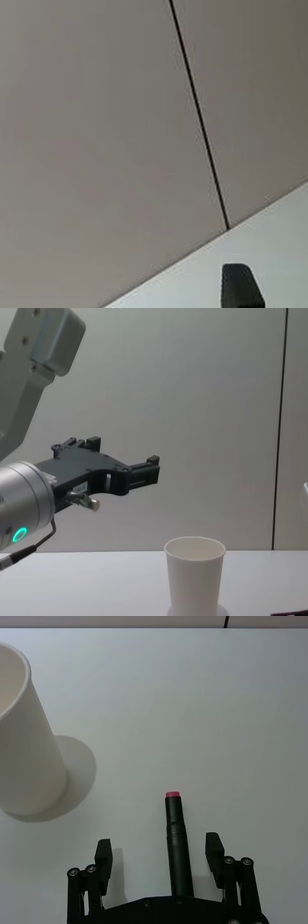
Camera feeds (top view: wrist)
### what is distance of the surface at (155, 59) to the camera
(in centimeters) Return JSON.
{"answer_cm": 57.6}

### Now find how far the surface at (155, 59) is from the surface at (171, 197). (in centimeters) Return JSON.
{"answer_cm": 15.0}

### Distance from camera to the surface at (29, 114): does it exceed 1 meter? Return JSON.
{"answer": false}

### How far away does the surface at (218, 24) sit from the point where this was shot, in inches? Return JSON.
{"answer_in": 24.0}

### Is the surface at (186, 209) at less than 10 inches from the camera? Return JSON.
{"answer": false}

